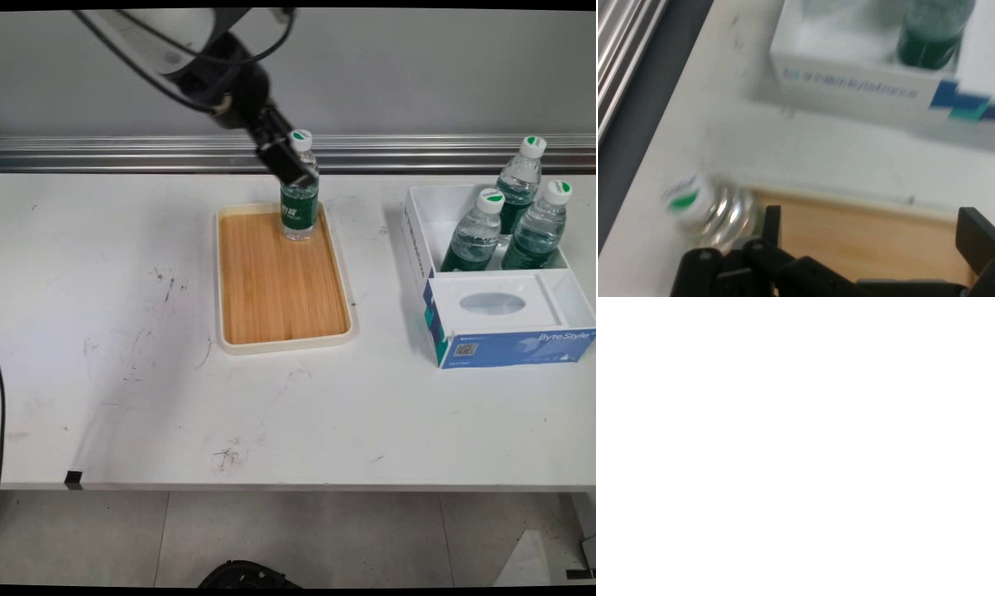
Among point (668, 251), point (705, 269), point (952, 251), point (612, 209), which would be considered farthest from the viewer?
point (612, 209)

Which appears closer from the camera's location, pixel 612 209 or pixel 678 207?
pixel 678 207

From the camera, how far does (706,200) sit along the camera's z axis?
0.273m

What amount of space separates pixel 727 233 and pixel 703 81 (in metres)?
0.268

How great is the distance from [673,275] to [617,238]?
0.083m

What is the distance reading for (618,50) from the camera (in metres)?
0.527

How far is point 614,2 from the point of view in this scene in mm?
531

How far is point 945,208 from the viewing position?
42.5cm

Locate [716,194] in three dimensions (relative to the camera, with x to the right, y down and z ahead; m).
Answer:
(-0.059, 0.034, 0.291)

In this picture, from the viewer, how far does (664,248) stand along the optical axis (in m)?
0.453

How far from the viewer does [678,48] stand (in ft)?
1.806

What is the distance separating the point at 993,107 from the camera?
0.413 m

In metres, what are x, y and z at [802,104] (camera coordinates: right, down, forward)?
(0.008, -0.055, 0.487)

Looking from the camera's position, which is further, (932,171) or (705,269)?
(932,171)

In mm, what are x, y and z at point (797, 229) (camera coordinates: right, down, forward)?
(1, 89, 437)

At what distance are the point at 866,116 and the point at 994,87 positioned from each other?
139mm

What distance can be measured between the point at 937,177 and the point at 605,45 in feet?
1.457

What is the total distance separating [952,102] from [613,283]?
422 mm

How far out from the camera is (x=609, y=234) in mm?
467

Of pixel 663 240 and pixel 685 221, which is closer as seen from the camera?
pixel 685 221

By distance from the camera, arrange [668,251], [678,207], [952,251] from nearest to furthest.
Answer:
[678,207]
[952,251]
[668,251]

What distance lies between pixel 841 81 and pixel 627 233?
0.302m

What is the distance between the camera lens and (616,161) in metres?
0.520
